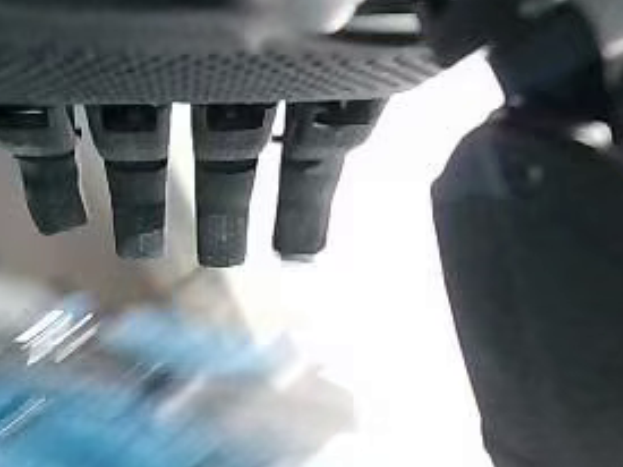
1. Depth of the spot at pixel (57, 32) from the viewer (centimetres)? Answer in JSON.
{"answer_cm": 6}
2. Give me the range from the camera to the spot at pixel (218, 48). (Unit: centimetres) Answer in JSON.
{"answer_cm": 7}
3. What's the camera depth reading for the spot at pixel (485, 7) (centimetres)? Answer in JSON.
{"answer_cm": 6}
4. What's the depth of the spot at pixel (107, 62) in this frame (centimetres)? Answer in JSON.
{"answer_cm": 7}
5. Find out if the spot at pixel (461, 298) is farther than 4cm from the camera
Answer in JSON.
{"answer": true}
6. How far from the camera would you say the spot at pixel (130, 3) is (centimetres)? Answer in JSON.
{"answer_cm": 6}
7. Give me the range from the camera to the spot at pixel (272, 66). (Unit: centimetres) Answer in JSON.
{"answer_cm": 8}
